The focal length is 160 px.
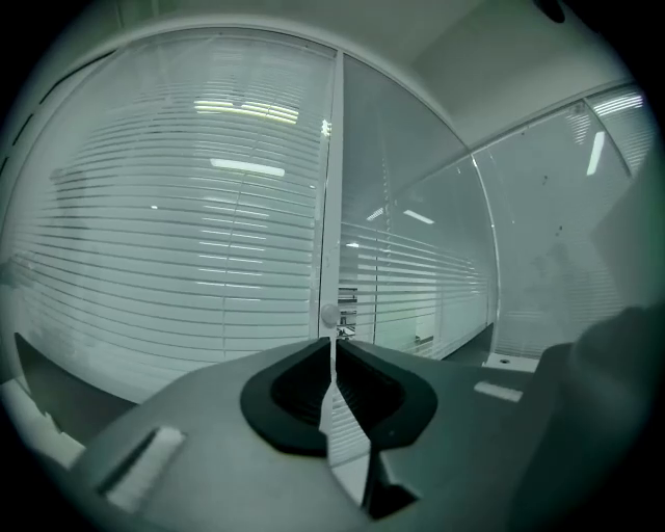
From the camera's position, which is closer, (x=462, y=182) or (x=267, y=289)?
(x=267, y=289)

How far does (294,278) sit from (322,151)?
29.3 centimetres

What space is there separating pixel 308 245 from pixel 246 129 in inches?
11.43

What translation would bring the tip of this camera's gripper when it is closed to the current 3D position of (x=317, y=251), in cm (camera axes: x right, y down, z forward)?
(-3.4, -7.4, 17.4)

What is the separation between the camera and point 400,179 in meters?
0.434

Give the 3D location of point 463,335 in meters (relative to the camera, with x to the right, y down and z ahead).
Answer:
(0.564, 0.309, 0.521)

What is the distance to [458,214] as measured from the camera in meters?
0.591

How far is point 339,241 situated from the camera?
282mm

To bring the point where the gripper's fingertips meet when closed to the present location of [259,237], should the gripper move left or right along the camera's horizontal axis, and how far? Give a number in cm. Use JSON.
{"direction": "left", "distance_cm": 13.0}

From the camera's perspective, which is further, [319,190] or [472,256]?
[472,256]

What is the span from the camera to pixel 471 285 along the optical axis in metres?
0.580

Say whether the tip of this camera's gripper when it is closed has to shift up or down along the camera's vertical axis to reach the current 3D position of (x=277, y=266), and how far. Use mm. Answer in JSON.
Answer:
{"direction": "up", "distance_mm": 47}

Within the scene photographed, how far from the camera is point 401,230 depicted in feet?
1.329

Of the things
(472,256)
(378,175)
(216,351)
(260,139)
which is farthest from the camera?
(472,256)

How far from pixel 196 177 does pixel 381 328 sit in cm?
48.5

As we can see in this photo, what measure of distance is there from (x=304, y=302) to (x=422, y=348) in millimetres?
383

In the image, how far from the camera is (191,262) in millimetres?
198

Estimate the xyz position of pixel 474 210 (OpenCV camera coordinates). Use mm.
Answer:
(842, -312, 717)

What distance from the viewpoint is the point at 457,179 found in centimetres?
66.3

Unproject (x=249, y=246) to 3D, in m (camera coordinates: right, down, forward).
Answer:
(-0.134, -0.027, 0.240)

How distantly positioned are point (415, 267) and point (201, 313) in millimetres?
491

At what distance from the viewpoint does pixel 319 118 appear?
1.080ft

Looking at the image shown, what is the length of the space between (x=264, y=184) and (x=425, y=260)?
0.466 m

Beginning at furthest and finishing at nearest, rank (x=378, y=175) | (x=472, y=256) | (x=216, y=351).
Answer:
1. (x=472, y=256)
2. (x=378, y=175)
3. (x=216, y=351)

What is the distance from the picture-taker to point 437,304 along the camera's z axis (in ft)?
1.457

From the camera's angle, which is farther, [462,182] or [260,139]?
[462,182]

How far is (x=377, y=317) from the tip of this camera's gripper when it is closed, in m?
0.256
